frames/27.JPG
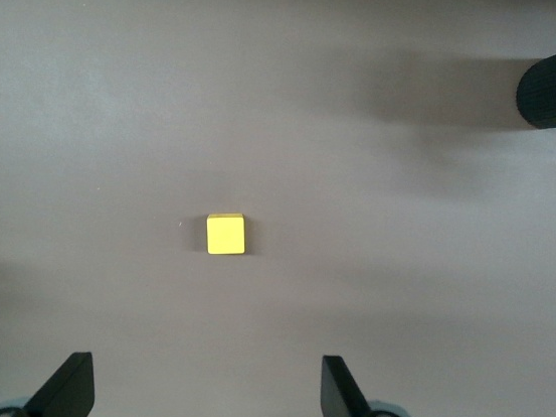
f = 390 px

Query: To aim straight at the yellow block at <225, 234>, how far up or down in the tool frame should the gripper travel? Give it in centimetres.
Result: up by 0.2 cm
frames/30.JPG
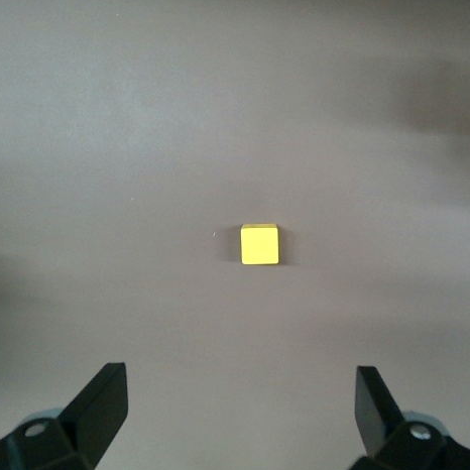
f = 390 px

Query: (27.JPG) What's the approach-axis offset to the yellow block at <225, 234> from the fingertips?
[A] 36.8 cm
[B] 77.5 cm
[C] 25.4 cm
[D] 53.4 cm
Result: A
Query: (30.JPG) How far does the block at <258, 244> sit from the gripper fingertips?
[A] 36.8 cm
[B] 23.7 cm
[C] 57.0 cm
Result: A
